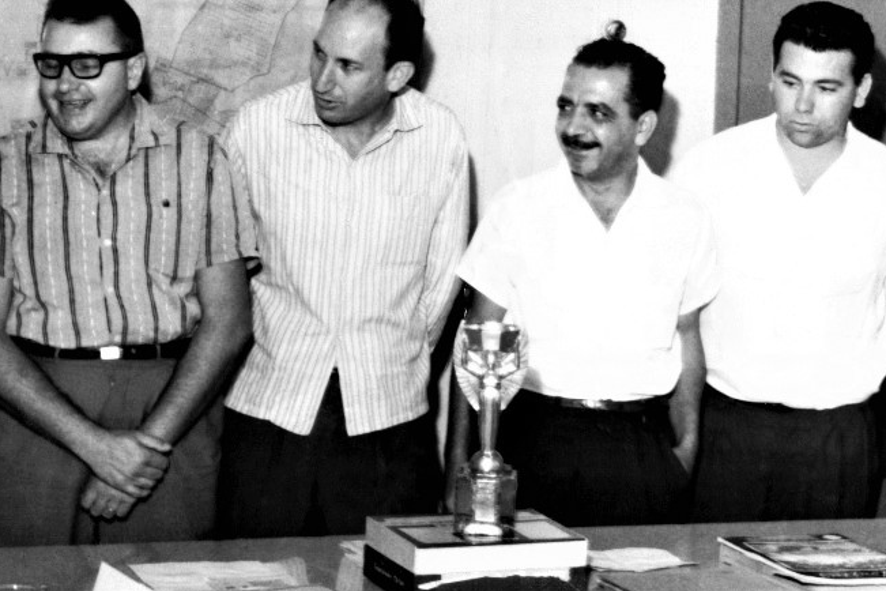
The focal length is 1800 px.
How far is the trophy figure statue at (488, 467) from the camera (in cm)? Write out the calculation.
Endpoints: (492, 321), (486, 540)
True size ≈ 32.7 cm
Size in pixels = sqrt((492 - 486)^2 + (540 - 321)^2) = 219 px
Distance = focal length * true size / size in pixels = 1800 * 32.7 / 219 = 268.8 cm
